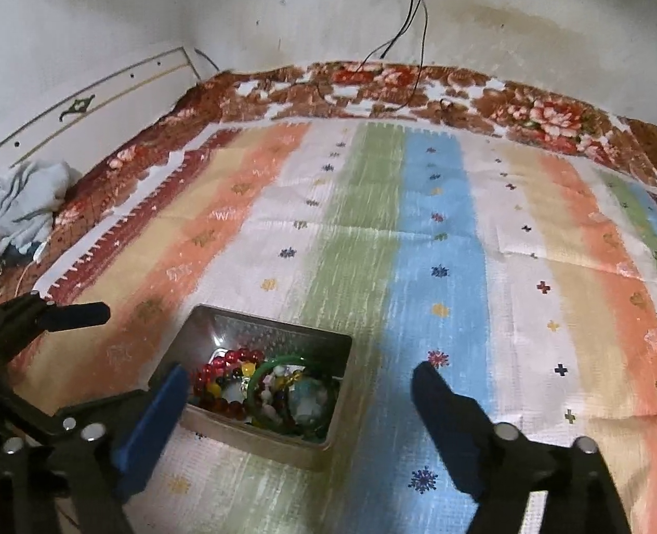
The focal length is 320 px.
Say the depth of the spot at pixel (334, 511). In mm, please. Digits only.
189

distance camera the spot at pixel (533, 102)
In mm, please. Digits only.
727

Tell me how far it is between the striped cloth at (457, 258) and the tin at (271, 323). In mm, please. Digits only.
252

